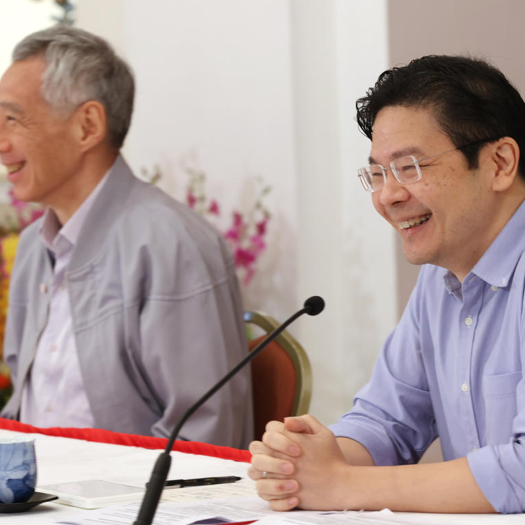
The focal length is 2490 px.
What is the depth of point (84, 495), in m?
2.811
